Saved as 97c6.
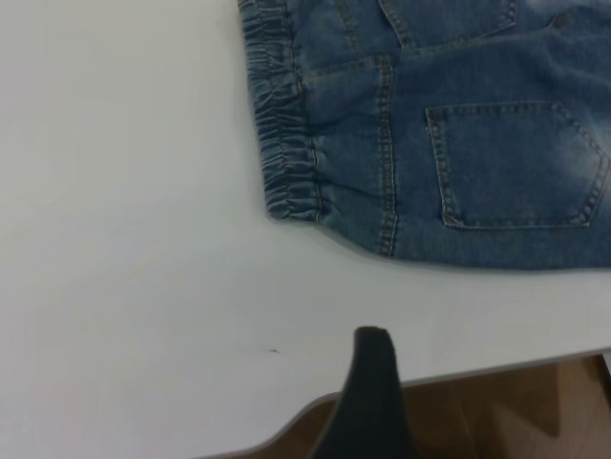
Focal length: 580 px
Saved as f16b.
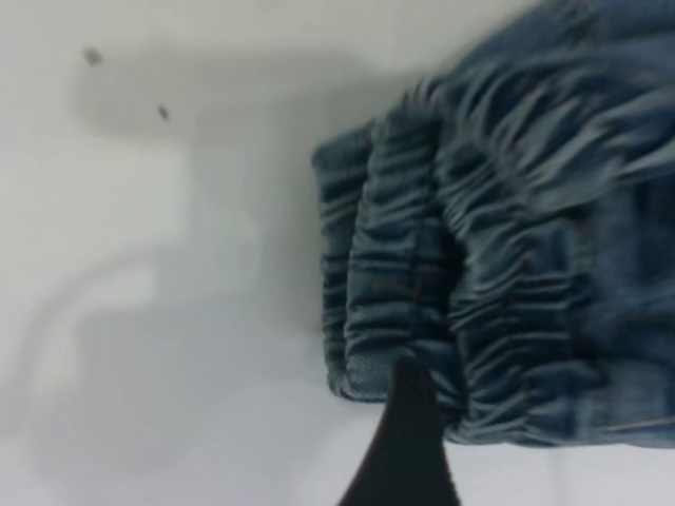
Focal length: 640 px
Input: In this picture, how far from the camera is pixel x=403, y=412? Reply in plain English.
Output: I'd estimate 103mm.
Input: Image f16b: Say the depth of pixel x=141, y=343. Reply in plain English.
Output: The camera is 290mm from pixel x=141, y=343.
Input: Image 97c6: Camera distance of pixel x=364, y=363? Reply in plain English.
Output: Roughly 113mm.
